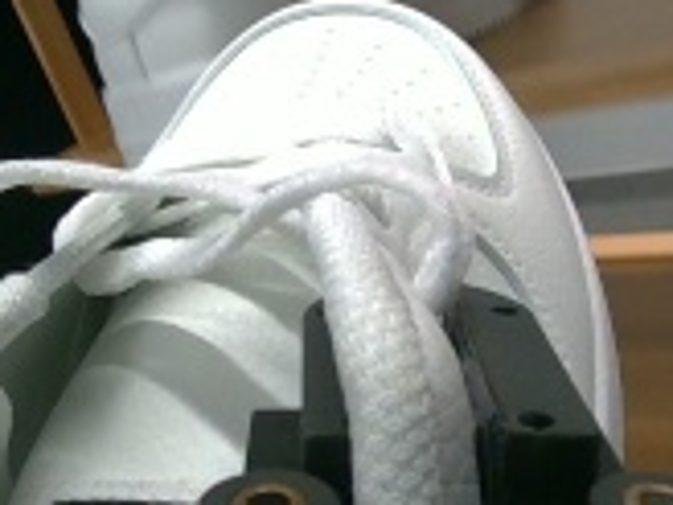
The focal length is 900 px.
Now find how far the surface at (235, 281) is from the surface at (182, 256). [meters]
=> 0.009m
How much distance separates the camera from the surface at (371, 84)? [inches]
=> 7.3in
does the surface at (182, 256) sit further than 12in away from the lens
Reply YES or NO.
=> NO
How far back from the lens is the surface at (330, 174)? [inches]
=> 5.1in
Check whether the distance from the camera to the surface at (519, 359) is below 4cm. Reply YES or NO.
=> NO
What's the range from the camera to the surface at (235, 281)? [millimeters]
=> 141mm
